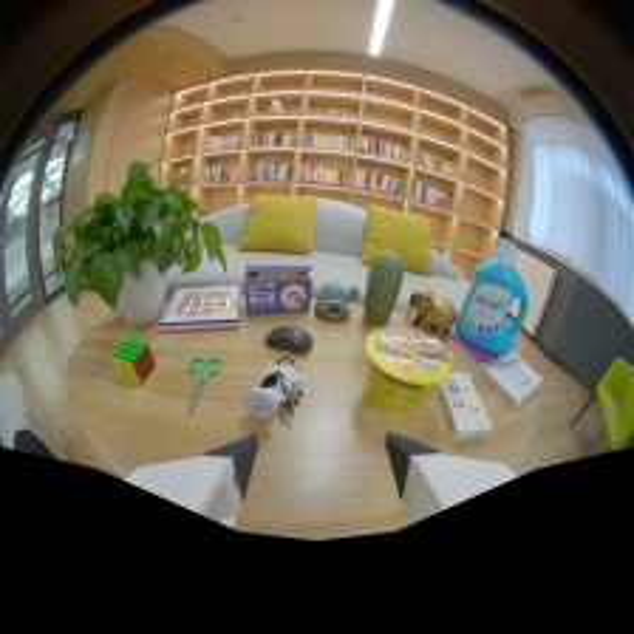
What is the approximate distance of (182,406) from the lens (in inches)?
12.93

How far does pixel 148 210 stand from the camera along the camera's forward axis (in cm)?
35.3

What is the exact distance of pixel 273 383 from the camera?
0.34 meters

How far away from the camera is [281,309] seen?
60.8 cm

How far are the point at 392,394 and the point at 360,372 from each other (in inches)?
4.74

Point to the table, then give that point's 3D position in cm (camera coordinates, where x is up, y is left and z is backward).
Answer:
(332, 454), at (-18.0, -2.0, -29.4)

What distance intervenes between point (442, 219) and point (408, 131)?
3.532ft

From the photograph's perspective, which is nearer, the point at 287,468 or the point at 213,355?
the point at 287,468

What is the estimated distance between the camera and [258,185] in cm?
221.8

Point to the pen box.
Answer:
(278, 290)

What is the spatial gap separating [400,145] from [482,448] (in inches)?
109.19

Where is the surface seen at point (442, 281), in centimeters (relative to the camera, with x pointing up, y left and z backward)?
(20.7, -70.0, -124.4)

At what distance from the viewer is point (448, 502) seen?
52mm

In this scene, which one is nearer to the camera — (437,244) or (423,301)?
(423,301)

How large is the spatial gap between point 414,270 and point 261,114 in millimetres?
2131

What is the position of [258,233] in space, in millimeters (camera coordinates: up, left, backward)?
(471, 321, -1286)

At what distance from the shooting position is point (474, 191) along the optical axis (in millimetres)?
2122

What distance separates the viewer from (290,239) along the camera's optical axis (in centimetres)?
129.2

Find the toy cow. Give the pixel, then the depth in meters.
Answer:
(275, 389), 0.322 meters

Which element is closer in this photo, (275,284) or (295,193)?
(275,284)

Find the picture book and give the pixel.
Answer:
(202,304)
